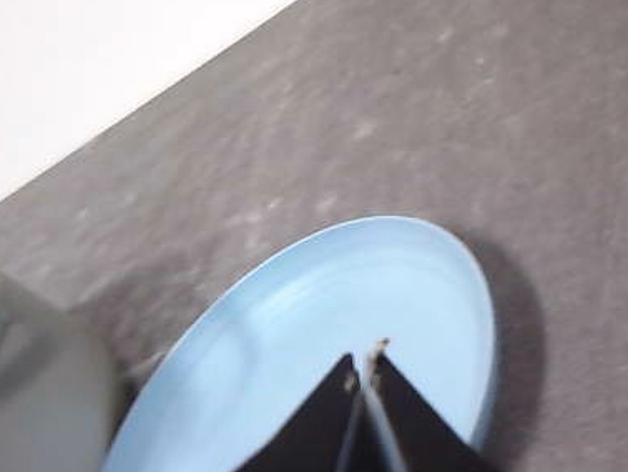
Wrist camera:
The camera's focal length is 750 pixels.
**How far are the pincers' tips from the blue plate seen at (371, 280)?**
21.9 centimetres, roughly.

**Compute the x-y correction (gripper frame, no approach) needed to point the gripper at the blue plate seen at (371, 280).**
Go 0.4 centimetres right and 7.8 centimetres down.

